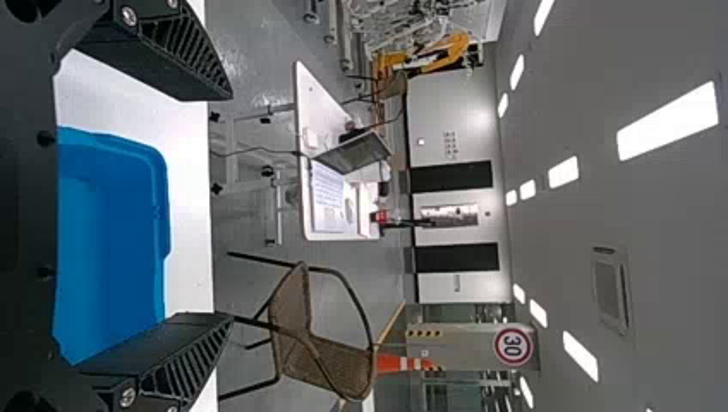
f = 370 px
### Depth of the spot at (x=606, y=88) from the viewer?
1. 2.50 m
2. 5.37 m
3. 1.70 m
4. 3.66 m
4. 3.66 m

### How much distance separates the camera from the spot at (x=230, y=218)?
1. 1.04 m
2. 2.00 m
2. 2.00 m

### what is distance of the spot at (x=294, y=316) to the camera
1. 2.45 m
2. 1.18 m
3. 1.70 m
3. 1.70 m

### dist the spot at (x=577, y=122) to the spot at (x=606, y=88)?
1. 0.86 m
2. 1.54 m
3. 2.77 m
1. 0.86 m

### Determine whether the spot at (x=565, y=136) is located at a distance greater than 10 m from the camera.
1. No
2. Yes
1. No

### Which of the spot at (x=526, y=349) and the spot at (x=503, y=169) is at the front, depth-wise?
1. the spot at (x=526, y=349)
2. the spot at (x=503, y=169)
1. the spot at (x=526, y=349)

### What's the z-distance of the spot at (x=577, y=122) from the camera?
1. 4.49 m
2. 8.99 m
1. 4.49 m

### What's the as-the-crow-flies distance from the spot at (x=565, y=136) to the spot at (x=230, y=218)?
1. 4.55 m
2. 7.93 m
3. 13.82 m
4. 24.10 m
1. 4.55 m

